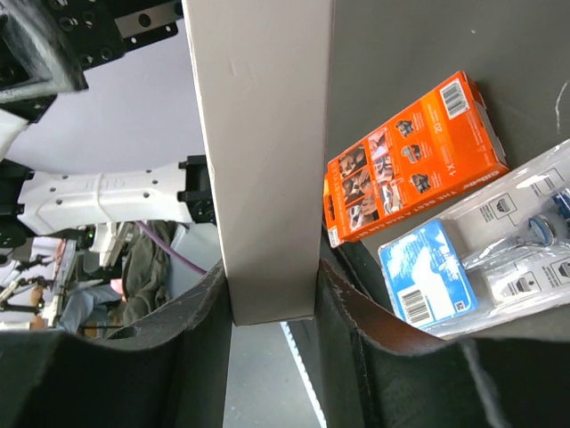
Input: So how far is point (432, 262) from point (372, 76)?
1. 61 mm
2. 98 mm
3. 252 mm
4. 157 mm
Output: 3
Input: Which one is less deep in the scene, point (378, 169) or point (514, 144)?
1. point (378, 169)
2. point (514, 144)
Output: 2
Input: At what distance from the camera does point (304, 42) appear?
1. 41 mm
2. 80 mm
Output: 2
Input: Which is nearer in depth, point (525, 308) or point (432, 262)?
1. point (432, 262)
2. point (525, 308)
Output: 2
